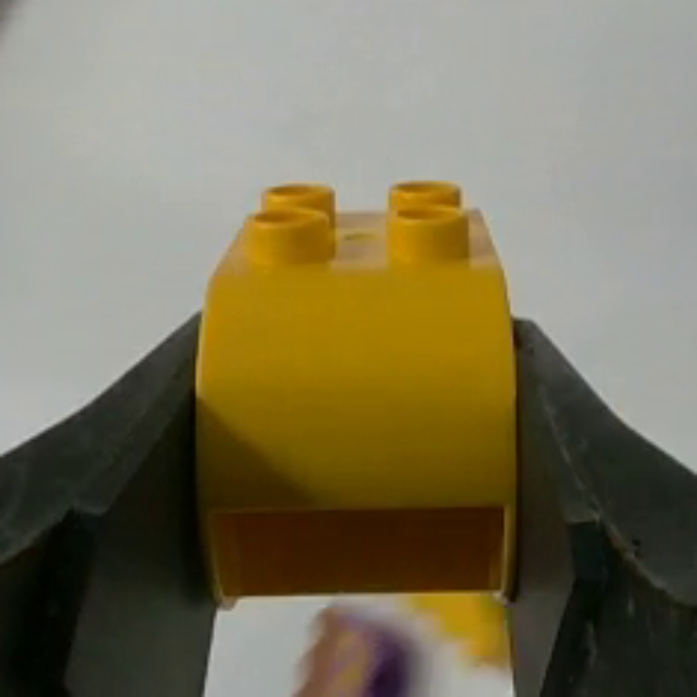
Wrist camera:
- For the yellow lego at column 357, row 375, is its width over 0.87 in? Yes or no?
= yes
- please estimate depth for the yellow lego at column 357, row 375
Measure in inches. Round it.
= 5
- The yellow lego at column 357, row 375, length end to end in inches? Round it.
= 2
